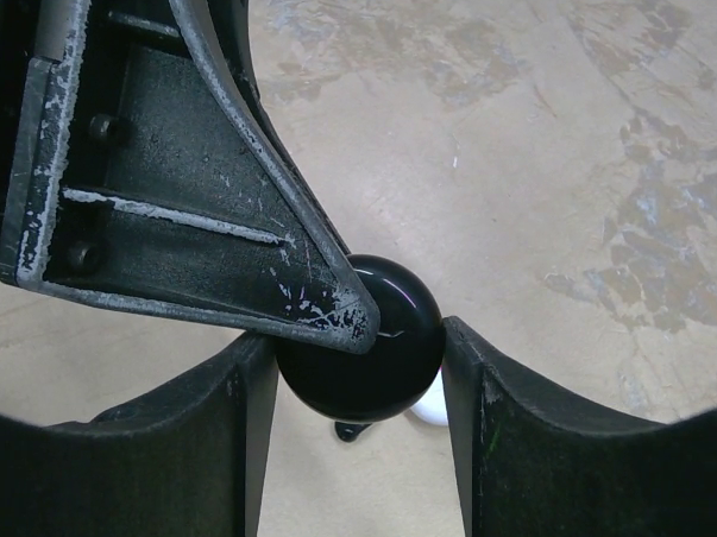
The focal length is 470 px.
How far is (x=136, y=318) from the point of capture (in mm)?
314

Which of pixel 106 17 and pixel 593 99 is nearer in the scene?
pixel 106 17

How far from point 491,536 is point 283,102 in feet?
1.14

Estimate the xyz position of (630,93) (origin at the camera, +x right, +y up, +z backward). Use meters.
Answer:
(0.213, 0.137, -0.360)

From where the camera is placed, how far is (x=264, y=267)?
11.5cm

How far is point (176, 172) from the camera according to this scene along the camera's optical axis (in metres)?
0.11

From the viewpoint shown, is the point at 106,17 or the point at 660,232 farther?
the point at 660,232

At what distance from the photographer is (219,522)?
0.08 meters

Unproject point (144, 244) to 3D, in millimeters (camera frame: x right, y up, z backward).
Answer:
(-52, 6, -113)

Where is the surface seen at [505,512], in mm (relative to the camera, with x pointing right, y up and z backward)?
(24, -40, -74)

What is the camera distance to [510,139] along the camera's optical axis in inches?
13.77

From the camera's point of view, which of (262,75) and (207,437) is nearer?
(207,437)

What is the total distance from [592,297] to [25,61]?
31.2 cm

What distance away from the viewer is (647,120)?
35.1cm

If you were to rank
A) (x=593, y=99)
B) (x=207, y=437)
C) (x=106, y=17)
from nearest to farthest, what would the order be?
(x=207, y=437) → (x=106, y=17) → (x=593, y=99)

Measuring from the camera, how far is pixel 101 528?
0.167ft

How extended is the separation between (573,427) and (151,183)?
0.331 feet

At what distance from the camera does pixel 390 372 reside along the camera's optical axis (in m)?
0.13

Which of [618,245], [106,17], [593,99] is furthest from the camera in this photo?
[593,99]

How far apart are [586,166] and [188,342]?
307mm

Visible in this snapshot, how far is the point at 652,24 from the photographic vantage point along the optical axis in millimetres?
383

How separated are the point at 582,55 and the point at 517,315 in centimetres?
23.0

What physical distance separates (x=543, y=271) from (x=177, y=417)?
28.8cm
